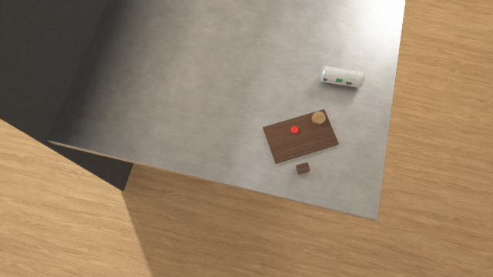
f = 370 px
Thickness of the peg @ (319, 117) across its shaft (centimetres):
4.2 cm
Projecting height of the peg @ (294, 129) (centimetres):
0.6 cm
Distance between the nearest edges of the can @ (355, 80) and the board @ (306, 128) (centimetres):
9.3 cm
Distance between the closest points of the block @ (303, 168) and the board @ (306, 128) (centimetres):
2.8 cm
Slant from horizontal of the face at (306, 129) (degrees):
0 deg
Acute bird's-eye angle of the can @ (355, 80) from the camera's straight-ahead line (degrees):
80 deg
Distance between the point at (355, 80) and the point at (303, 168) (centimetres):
34.5 cm
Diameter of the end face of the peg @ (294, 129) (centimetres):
2.3 cm
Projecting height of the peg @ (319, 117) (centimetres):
1.4 cm
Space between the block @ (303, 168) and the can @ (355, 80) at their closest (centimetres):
28.7 cm
